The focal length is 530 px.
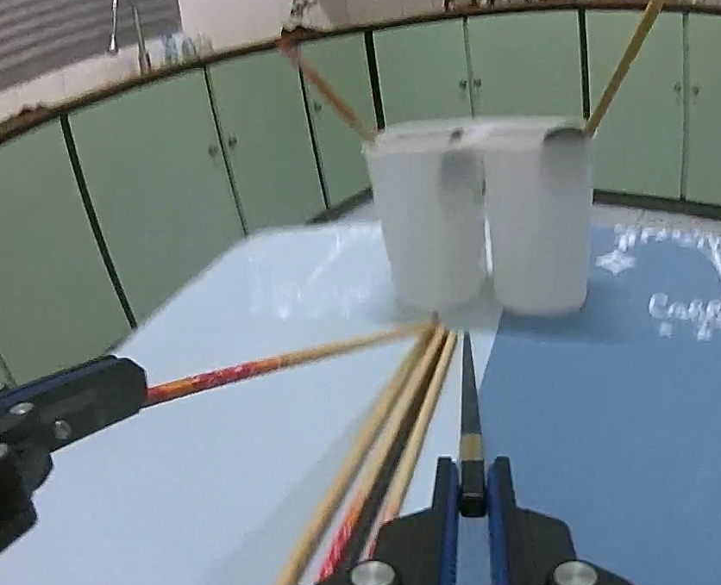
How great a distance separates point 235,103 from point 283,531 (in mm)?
1692

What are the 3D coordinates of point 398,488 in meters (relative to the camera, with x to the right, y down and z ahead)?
(0.016, 0.093, 0.238)

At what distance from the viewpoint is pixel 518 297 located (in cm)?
35.5

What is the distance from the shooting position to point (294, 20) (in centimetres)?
243.0

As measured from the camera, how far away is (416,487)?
0.792ft

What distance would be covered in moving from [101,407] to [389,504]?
0.14m

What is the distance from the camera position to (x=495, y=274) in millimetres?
365

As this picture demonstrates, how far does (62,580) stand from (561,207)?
0.37 metres

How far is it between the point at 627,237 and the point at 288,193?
1.66 m

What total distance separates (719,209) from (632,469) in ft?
5.93

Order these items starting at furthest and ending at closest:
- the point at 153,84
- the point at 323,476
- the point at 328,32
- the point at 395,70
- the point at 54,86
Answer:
the point at 395,70
the point at 328,32
the point at 54,86
the point at 153,84
the point at 323,476

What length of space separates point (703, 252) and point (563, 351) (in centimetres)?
19.2

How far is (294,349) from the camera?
1.234ft

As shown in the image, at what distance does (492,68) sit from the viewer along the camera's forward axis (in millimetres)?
1896

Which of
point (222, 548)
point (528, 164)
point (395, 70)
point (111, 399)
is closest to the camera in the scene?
point (111, 399)

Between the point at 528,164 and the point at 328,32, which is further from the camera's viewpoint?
the point at 328,32

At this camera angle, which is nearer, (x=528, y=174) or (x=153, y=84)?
(x=528, y=174)

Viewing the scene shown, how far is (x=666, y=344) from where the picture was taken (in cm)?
29.1

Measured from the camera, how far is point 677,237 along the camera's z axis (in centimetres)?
41.4

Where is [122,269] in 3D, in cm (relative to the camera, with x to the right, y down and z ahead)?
(-73.7, -8.4, 150.7)

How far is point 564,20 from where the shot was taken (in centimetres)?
161.5

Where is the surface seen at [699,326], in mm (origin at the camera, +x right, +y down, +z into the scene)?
(222, 19, 297)

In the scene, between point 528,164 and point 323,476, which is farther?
point 528,164
